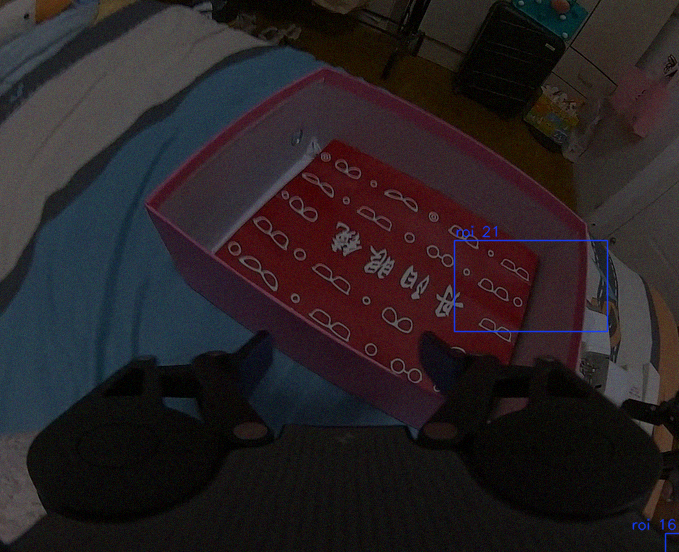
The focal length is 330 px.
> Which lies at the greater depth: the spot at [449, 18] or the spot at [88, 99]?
the spot at [449, 18]
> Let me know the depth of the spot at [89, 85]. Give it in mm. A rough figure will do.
324 millimetres
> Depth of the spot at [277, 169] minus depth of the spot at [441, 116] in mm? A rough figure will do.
-830 millimetres
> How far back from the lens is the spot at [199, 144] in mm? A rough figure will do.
327 millimetres
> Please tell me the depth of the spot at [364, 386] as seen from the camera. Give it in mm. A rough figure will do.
203 millimetres
